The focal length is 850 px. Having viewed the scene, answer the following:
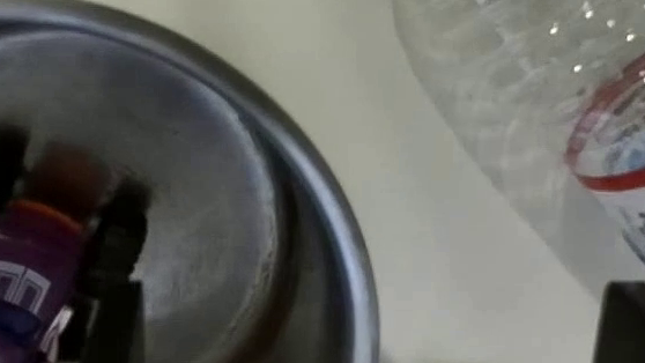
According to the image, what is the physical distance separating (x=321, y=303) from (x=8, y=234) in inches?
3.32

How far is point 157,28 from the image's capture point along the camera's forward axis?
160 millimetres

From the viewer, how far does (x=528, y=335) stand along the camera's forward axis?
281 millimetres

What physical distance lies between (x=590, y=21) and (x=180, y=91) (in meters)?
0.107

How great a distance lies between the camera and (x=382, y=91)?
0.249m

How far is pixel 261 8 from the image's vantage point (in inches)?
9.35

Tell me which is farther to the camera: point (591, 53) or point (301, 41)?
point (301, 41)

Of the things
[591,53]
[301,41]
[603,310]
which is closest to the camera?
[603,310]

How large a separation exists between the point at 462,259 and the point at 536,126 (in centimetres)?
5.8

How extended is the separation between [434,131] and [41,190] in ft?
0.385

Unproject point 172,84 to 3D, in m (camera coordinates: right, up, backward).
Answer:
(-0.043, 0.027, -0.238)

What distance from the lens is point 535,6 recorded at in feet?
0.691

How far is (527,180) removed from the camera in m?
0.259

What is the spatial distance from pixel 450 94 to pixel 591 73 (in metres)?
0.042

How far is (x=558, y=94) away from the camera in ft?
0.706

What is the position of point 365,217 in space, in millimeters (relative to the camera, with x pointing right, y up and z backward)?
(13, -11, -261)

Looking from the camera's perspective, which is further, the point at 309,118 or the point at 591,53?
the point at 309,118

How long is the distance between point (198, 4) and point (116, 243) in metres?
0.071

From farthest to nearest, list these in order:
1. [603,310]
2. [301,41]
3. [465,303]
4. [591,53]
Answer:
[465,303] > [301,41] > [591,53] > [603,310]

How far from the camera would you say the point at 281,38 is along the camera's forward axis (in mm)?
241

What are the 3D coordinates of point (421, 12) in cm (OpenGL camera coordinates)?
(2.4, 4.3, -22.1)

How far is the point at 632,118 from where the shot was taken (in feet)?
0.685

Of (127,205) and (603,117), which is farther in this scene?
(127,205)
